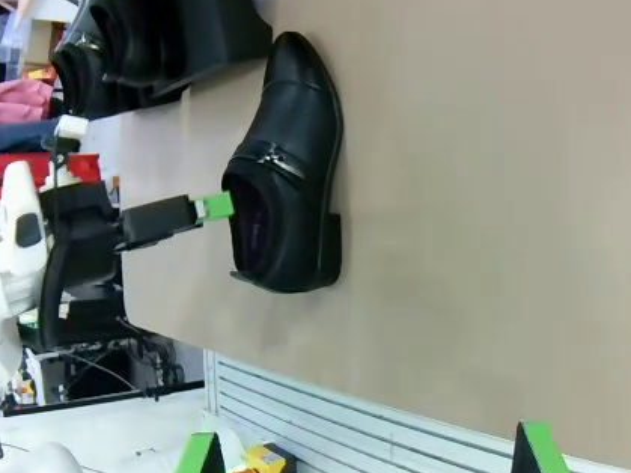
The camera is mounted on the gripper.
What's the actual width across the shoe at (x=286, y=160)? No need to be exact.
Something like 10 cm.

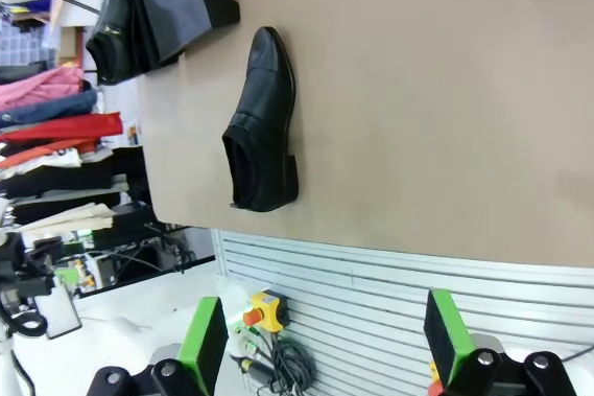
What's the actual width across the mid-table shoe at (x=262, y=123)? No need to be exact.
Something like 9 cm.

